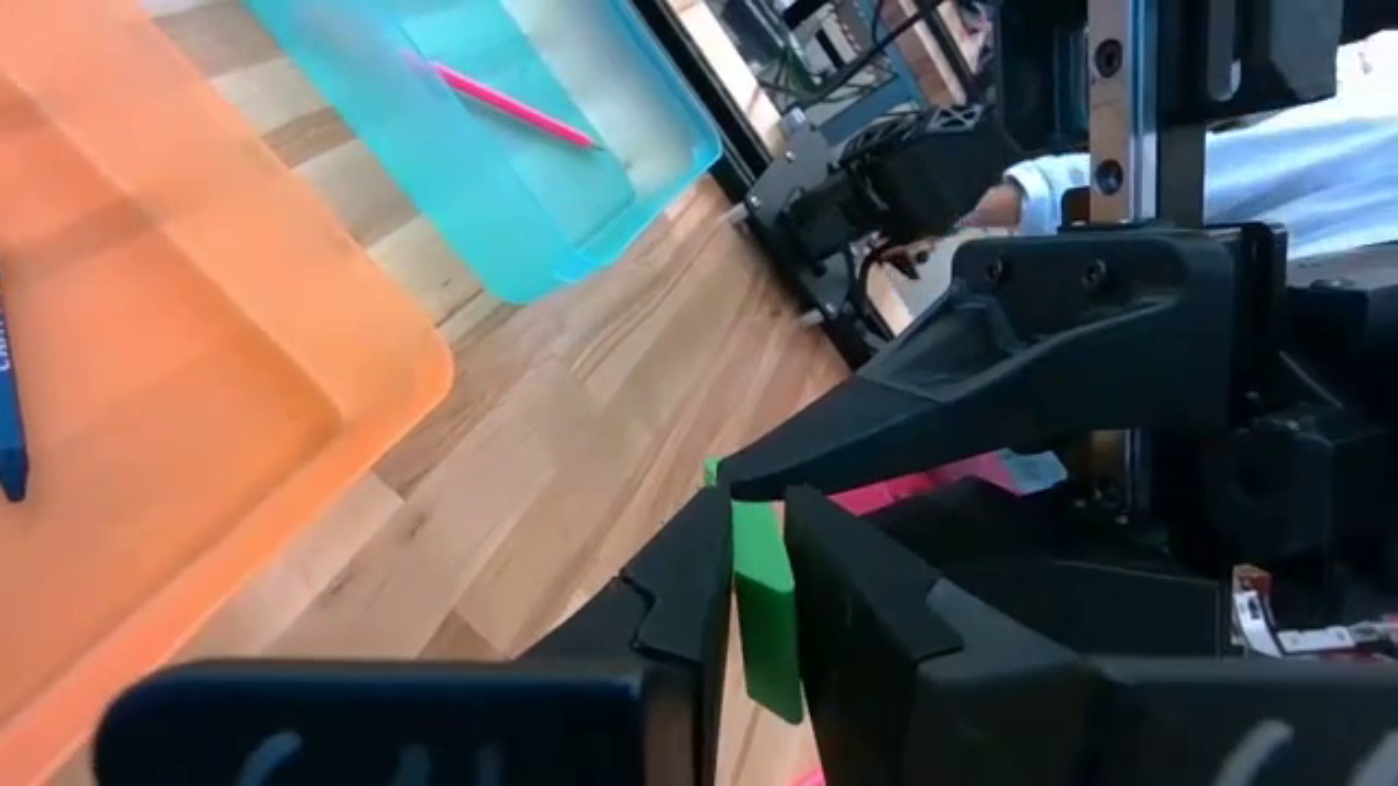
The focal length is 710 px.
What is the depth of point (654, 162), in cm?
49.7
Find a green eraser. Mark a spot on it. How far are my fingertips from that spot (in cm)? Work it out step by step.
Where the fingertips would meet: pixel (769, 523), depth: about 11.0 cm
Green eraser: pixel (765, 586), depth: about 9.1 cm
Forward = object depth - fingertip depth = 9.1 - 11.0 = -1.9 cm
Right of the fingertips: about -0.2 cm
Down from the fingertips: about 0.5 cm
Total distance = sqrt(forward^2 + right^2 + down^2) = sqrt((-1.9)^2 + (-0.2)^2 + 0.5^2) = 2.0 cm
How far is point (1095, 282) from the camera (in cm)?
14.3
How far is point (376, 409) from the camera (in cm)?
28.4
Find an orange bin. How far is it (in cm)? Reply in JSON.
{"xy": [234, 361], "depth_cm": 26.1}
